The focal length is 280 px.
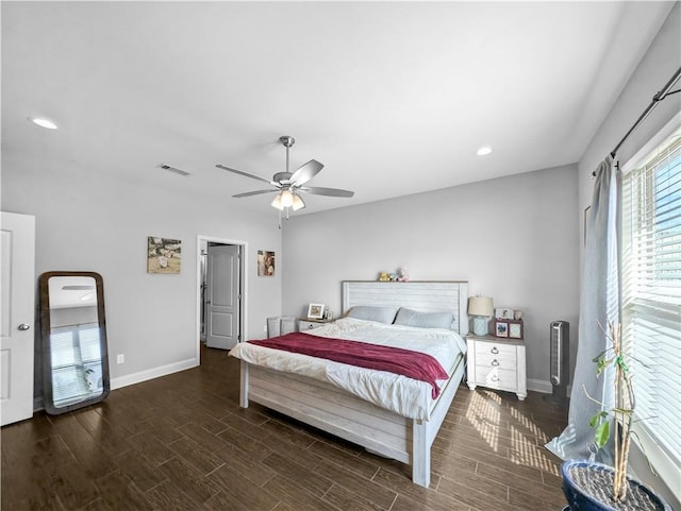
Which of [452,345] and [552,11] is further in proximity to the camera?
[452,345]

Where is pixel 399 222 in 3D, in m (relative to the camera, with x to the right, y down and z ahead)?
(0.97, -0.54, 4.59)

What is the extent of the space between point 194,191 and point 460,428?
14.8 feet

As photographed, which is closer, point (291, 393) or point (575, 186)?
point (291, 393)

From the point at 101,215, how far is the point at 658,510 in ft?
17.0

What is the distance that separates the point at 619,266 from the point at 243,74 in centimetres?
302

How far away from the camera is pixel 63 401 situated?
9.65 ft

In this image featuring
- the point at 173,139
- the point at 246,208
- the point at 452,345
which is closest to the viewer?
the point at 173,139

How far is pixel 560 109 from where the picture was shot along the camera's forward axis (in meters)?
2.21

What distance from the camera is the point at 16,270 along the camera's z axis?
277cm

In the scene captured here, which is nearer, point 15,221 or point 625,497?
point 625,497

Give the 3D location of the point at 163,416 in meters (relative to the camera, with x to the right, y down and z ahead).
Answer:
(-1.80, 1.64, 2.82)

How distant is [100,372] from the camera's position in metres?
3.27

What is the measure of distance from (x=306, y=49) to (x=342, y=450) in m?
2.89

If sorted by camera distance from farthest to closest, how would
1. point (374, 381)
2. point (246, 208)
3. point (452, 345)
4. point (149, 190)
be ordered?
point (246, 208) > point (149, 190) > point (452, 345) > point (374, 381)

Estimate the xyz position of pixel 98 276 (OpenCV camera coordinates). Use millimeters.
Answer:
(-2945, 259, 3385)

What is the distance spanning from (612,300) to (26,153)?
5.53m

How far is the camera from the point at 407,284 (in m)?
4.37

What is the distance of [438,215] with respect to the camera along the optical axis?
422cm

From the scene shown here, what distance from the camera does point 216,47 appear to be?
1596 mm

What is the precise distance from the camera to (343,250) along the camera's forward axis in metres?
5.21

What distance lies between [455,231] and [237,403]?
3.62m

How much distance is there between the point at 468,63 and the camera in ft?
5.57
